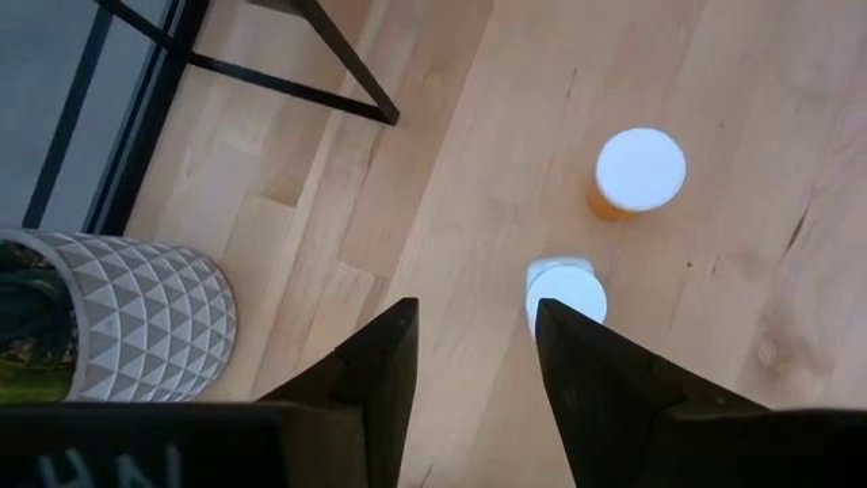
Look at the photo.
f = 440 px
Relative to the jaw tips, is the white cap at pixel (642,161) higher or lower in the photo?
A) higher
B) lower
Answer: A
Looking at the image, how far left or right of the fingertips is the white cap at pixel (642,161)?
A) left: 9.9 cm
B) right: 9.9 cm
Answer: B
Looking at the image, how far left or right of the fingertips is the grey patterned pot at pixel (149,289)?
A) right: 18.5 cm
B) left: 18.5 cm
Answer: B
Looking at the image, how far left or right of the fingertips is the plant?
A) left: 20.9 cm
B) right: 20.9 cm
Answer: A
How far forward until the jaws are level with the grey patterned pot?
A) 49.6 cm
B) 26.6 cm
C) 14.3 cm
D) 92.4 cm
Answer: C
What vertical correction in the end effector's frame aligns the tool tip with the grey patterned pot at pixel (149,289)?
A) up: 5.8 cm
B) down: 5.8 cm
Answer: B
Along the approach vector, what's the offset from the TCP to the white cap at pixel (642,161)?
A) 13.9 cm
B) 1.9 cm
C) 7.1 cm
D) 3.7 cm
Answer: A
